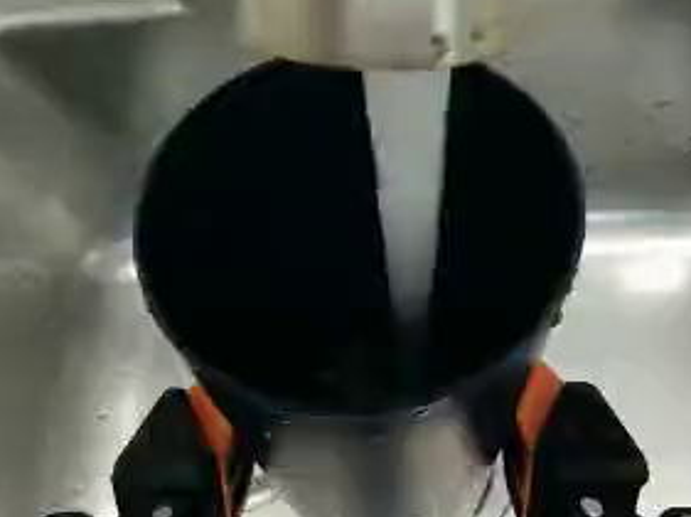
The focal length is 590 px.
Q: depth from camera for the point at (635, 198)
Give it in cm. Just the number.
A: 38.6
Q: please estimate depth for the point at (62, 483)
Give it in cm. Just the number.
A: 38.2
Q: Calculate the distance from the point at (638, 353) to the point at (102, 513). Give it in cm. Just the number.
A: 36.8
